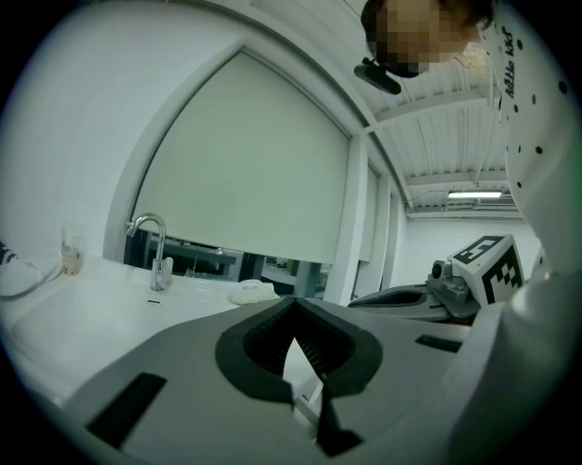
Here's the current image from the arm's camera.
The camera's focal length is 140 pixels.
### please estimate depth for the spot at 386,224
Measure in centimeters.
194.7 centimeters.

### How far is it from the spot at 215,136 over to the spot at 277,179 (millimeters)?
477 millimeters.

